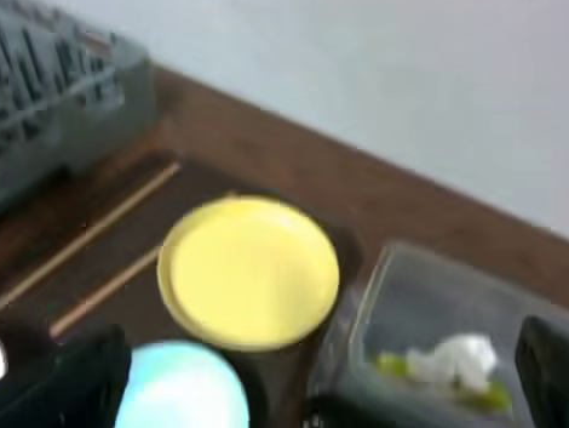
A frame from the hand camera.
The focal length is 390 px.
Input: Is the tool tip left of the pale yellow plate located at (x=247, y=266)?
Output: nope
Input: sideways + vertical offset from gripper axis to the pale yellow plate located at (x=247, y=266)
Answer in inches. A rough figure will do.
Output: left by 3 in, down by 6 in
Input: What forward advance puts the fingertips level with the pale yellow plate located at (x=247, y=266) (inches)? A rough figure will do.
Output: 11 in
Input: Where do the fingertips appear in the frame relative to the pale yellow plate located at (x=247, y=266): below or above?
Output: below
